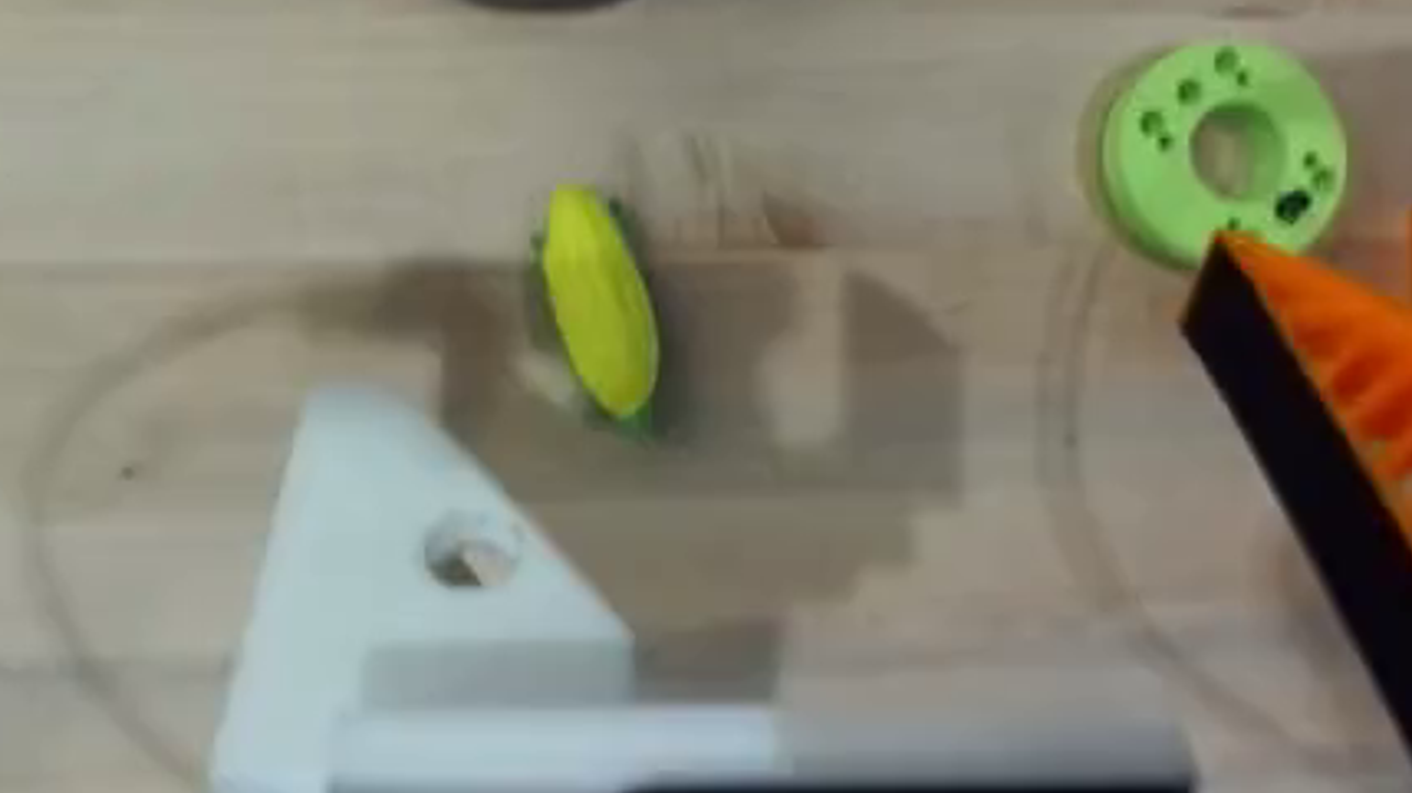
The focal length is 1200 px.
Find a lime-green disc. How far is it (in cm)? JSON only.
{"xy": [1232, 97], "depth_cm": 46.4}
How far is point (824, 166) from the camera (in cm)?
48.0
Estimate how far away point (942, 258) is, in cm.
47.4
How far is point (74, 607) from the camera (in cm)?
41.2
